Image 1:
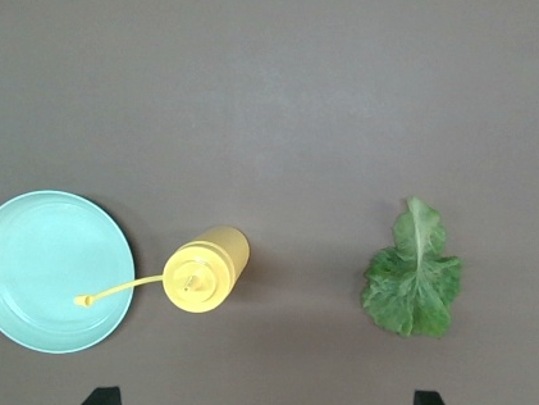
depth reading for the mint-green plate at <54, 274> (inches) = 24.7
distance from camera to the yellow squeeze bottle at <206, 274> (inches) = 17.4
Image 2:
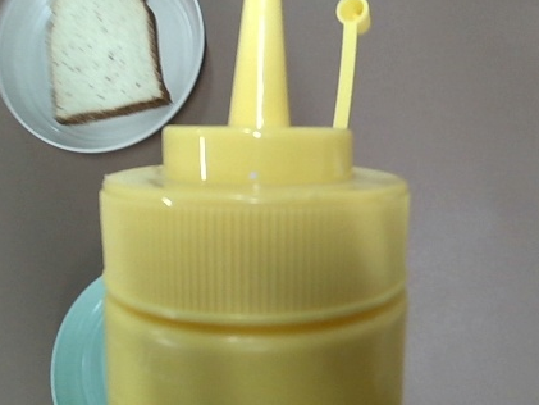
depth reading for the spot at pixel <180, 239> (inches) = 3.2
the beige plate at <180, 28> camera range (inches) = 18.4
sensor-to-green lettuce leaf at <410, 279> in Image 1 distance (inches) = 22.7
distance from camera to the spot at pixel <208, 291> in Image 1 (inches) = 17.4
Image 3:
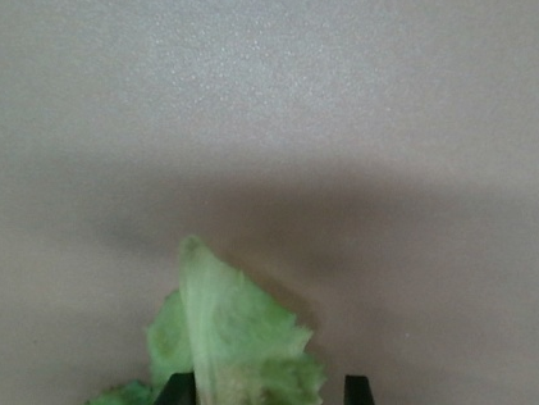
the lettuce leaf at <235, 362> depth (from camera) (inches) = 5.8
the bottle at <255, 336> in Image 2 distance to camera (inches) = 3.2
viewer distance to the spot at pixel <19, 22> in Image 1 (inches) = 24.3
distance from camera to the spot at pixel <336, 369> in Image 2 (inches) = 3.3
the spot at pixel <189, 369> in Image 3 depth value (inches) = 6.3
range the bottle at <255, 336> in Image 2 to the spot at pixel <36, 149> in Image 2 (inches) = 18.5
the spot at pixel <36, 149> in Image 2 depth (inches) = 19.3
